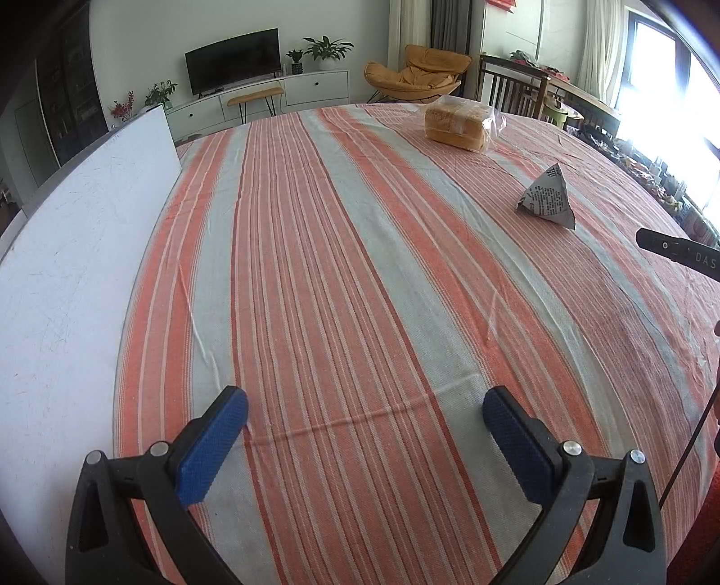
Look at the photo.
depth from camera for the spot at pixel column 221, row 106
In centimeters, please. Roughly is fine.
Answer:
173 cm
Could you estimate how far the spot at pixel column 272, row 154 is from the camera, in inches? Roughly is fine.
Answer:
10 in
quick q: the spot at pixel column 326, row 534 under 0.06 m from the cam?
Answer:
nope
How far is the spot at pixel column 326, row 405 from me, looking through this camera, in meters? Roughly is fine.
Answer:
0.11 m
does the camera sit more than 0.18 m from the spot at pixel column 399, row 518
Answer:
nope
